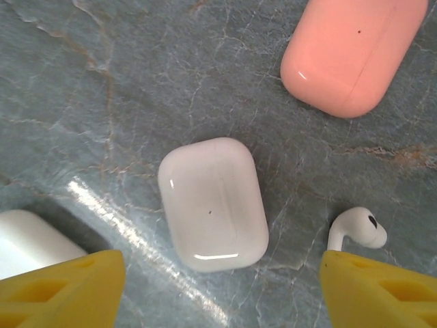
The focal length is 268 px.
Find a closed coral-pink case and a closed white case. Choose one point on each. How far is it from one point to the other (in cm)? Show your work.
Closed coral-pink case: pixel (351, 51), depth ~ 10.4 cm
Closed white case: pixel (213, 205), depth ~ 11.4 cm
Difference across the image ~ 8.2 cm
Depth difference = 11.4 - 10.4 = 1.0 cm
Total distance = sqrt(difference across the image**2 + depth difference**2) = sqrt(8.2**2 + 1.0**2) = 8.3 cm
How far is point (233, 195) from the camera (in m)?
0.113
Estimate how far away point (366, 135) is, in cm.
12.6
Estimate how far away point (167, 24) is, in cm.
12.8
